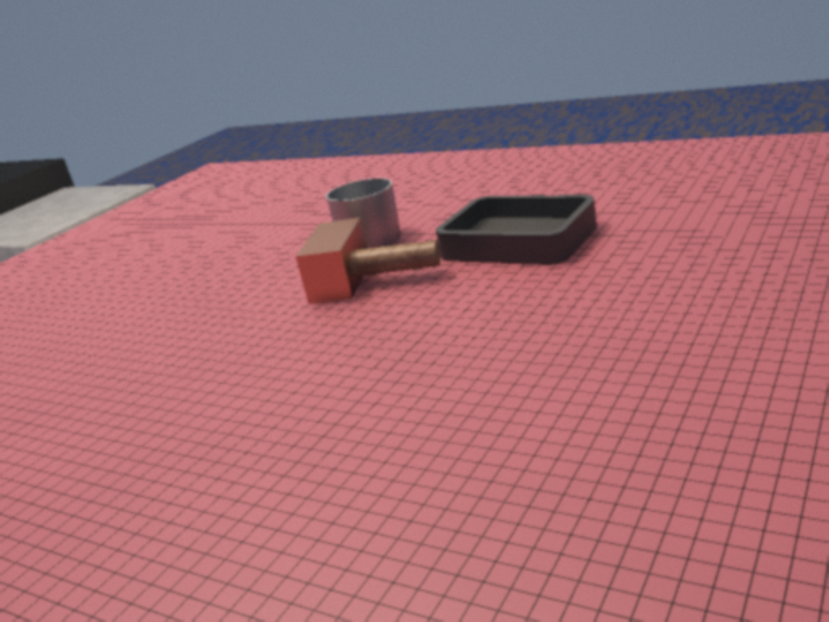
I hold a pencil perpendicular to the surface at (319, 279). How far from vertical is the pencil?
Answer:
90 degrees
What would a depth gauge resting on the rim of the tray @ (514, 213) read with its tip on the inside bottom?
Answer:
0.018m
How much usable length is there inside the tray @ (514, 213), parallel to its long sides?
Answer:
0.094m
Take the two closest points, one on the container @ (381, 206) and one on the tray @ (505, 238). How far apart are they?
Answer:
0.056m
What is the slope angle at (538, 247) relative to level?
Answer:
90 degrees
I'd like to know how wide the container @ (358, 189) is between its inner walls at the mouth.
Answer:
0.054m
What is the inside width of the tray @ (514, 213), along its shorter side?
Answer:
0.071m
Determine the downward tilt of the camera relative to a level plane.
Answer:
24 degrees
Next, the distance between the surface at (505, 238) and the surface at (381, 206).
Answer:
0.126m
